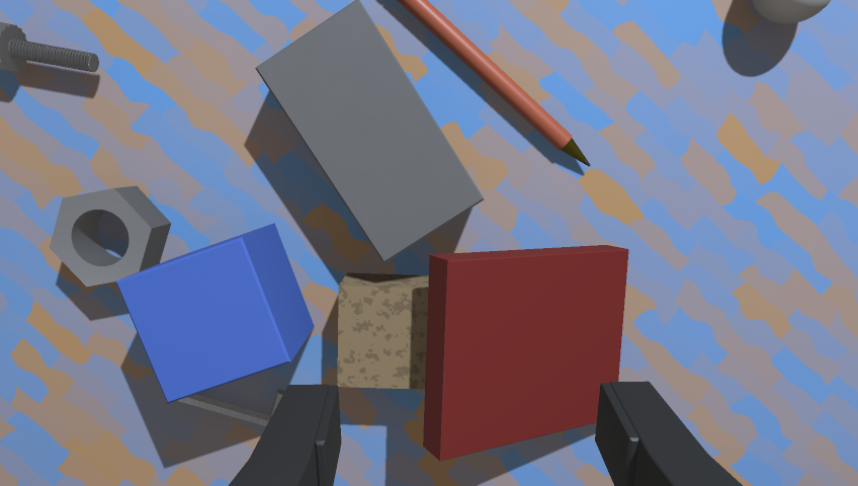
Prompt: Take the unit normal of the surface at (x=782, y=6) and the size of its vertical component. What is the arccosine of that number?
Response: 62°.

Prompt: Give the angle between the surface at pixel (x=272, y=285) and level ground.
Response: 90°.

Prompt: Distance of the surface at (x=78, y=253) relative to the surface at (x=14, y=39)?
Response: 3.6 inches.

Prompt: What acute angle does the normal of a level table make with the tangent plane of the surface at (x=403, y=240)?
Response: 90°.

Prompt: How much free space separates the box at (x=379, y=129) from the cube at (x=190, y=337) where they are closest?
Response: 1.4 inches.

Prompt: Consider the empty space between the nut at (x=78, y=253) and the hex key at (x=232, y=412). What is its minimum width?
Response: 2.3 inches.

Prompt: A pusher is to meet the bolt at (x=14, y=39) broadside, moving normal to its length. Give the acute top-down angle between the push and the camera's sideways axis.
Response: 78°.

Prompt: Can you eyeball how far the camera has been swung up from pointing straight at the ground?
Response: 8°.

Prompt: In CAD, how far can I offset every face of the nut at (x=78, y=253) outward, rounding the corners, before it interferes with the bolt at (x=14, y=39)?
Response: 1.9 inches.

